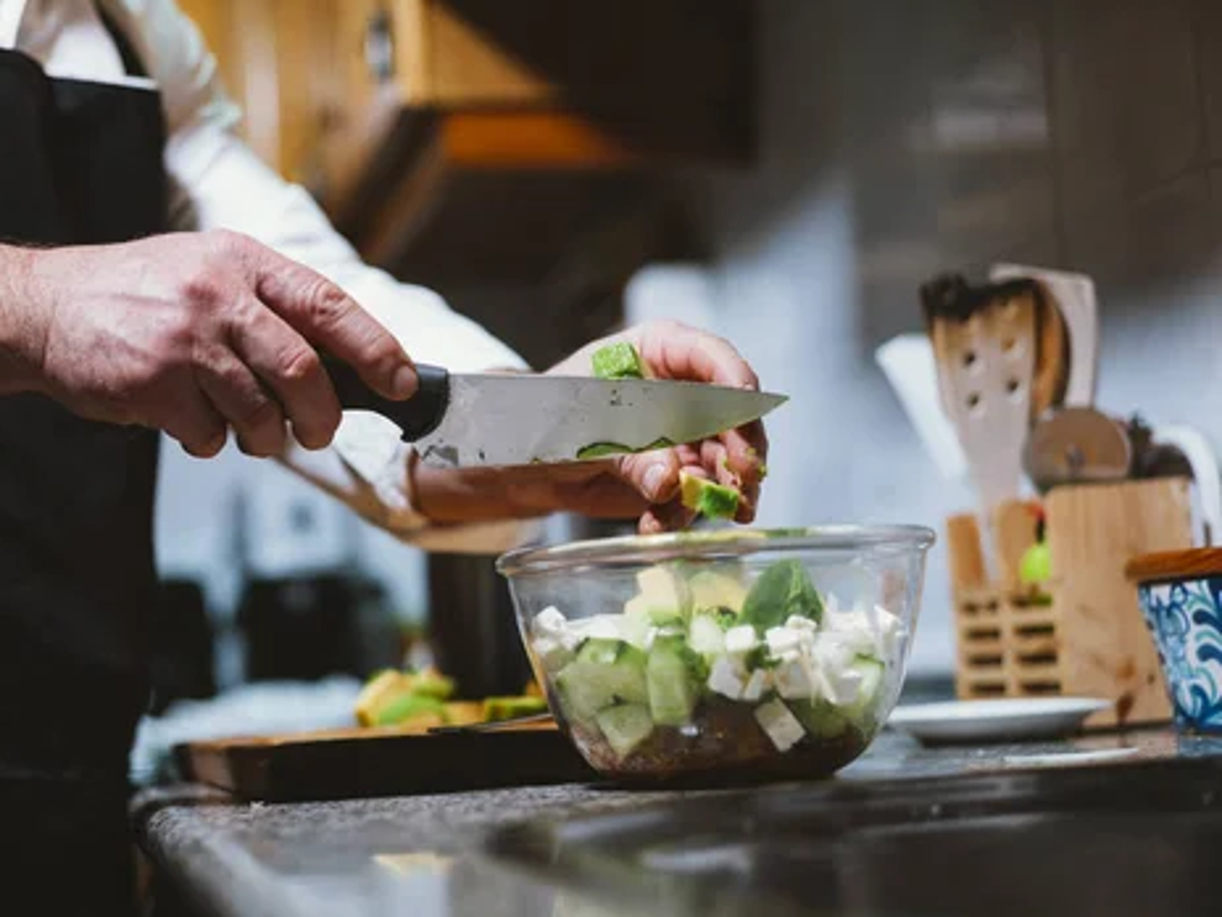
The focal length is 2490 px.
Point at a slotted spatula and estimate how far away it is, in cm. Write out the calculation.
Location: (986, 375)
Opposite edges: (978, 285), (988, 520)
Size in the image = √((988 − 978)² + (520 − 285)²) = 235 px
Real size ≈ 14.9 cm
Distance = focal length × real size ÷ size in the image = 2490 × 14.9 ÷ 235 = 157.9 cm
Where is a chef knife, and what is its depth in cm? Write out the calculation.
Location: (551, 415)
Opposite edges: (346, 409), (778, 404)
Size in the image = √((778 − 346)² + (409 − 404)²) = 432 px
Real size ≈ 21.2 cm
Distance = focal length × real size ÷ size in the image = 2490 × 21.2 ÷ 432 = 122.2 cm
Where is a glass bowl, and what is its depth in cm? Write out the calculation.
Location: (720, 646)
Opposite edges: (530, 657), (909, 636)
Size in the image = √((909 − 530)² + (657 − 636)²) = 380 px
Real size ≈ 17.3 cm
Distance = focal length × real size ÷ size in the image = 2490 × 17.3 ÷ 380 = 113.4 cm
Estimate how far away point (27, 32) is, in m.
1.583
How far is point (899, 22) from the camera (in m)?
1.918
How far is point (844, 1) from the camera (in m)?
2.029
